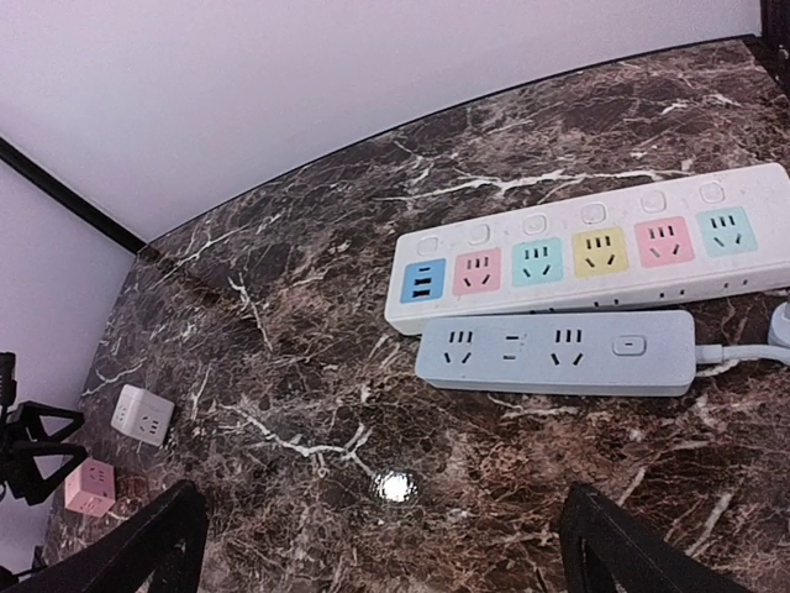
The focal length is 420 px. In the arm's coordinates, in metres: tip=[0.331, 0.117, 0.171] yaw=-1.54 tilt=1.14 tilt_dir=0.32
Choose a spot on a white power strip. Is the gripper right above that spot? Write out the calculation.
White power strip: pixel (593, 247)
Spot straight below the gripper: (535, 527)
Offset right in the picture ≈ 0.071 m
Offset up in the picture ≈ 0.152 m
Picture right, in the arm's axes = (cos(yaw), sin(yaw)) = (cos(-1.54), sin(-1.54)) = (0.031, -1.000)
Picture up, in the arm's axes = (-sin(yaw), cos(yaw)) = (1.000, 0.031)
Move = offset right × picture right + offset up × picture up = 0.071 × (0.031, -1.000) + 0.152 × (1.000, 0.031) = (0.154, -0.066) m
Target = tip + move = (0.331, 0.117) + (0.154, -0.066) = (0.485, 0.051) m
Length of the move = √(0.154² + (-0.066)²) = 0.168 m
Lined up (within 0.02 m)? 0.168 ≥ 0.02, so no
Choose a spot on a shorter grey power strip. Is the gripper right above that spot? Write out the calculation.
Shorter grey power strip: pixel (556, 352)
Spot straight below the gripper: (535, 527)
Offset right in the picture ≈ 0.031 m
Offset up in the picture ≈ 0.093 m
Picture right, in the arm's axes = (cos(yaw), sin(yaw)) = (cos(-1.54), sin(-1.54)) = (0.031, -1.000)
Picture up, in the arm's axes = (-sin(yaw), cos(yaw)) = (1.000, 0.031)
Move = offset right × picture right + offset up × picture up = 0.031 × (0.031, -1.000) + 0.093 × (1.000, 0.031) = (0.094, -0.028) m
Target = tip + move = (0.331, 0.117) + (0.094, -0.028) = (0.425, 0.089) m
Length of the move = √(0.094² + (-0.028)²) = 0.098 m
Lined up (within 0.02 m)? 0.098 ≥ 0.02, so no
